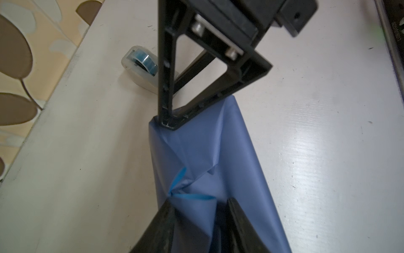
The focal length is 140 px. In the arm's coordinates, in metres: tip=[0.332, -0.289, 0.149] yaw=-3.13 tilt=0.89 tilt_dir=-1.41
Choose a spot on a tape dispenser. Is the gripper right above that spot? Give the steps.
Tape dispenser: at (140, 65)
Going straight down, the gripper lands at: (216, 198)
Gap right in the picture ≈ -0.132 m
Gap up in the picture ≈ 0.216 m
Picture right, in the arm's axes = (cos(yaw), sin(yaw)) = (cos(-3.13), sin(-3.13)) = (-1.000, -0.012)
Picture up, in the arm's axes = (-sin(yaw), cos(yaw)) = (0.012, -1.000)
Move = gap right × picture right + gap up × picture up = -0.132 × (-1.000, -0.012) + 0.216 × (0.012, -1.000) = (0.135, -0.214) m
Goal = tip + move = (0.332, -0.289) + (0.135, -0.214) = (0.467, -0.503) m
Distance to move = √(0.135² + (-0.214)²) = 0.253 m
Lined up (within 0.02 m)? 0.253 ≥ 0.02, so no
